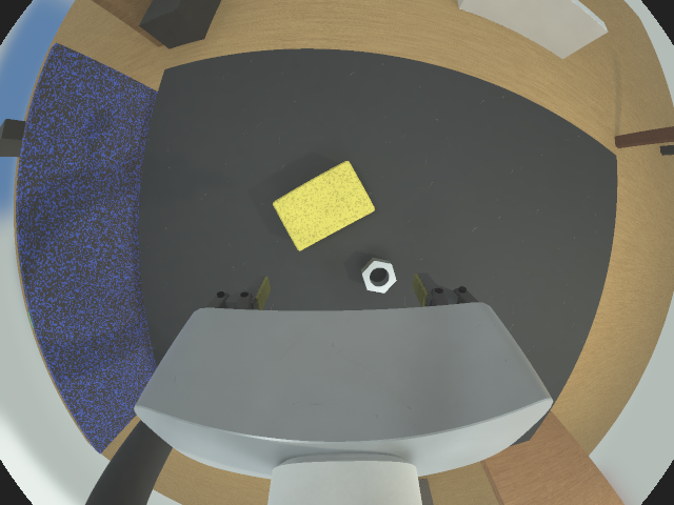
How far back from the lens is the surface at [233, 197]? Round it.
Answer: 31 centimeters.
Tell me the distance from the viewpoint to the surface at [529, 276]. Round it.
Answer: 31 centimeters.
The sponge near [323, 205] and the surface at [174, 221]: which one is nearer to the camera?
Answer: The sponge near [323, 205].
